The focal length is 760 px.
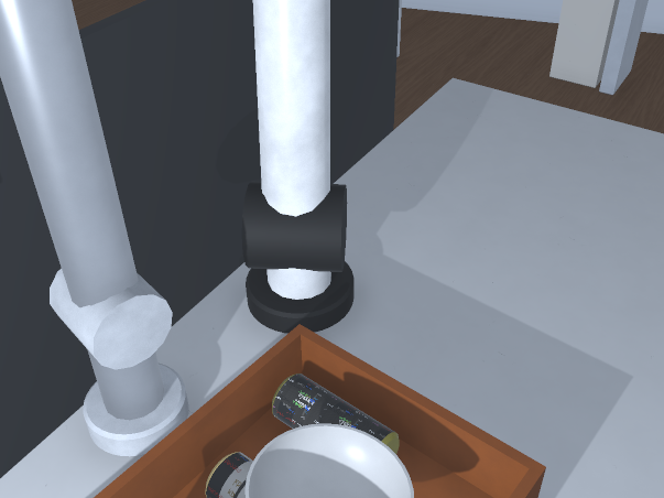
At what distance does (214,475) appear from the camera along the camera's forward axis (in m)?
0.720

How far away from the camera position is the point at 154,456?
2.329 ft

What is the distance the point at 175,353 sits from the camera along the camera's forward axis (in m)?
0.913

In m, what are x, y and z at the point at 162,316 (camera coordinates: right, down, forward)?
(-0.160, 0.064, 0.725)

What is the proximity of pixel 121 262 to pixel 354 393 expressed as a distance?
0.291 meters

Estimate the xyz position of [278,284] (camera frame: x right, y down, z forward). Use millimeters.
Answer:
(-66, 44, 929)

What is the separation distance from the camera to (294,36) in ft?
2.501

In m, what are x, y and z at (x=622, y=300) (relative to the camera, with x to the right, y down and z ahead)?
(0.377, 0.066, 0.973)

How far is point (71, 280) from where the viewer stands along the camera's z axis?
2.228 ft

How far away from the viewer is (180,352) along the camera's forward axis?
3.001 ft

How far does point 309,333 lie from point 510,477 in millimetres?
256

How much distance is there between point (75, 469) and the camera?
78.9 centimetres

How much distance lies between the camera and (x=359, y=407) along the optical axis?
827 mm

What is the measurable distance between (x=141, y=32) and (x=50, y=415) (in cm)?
50.8

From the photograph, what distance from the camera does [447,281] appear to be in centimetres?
100.6
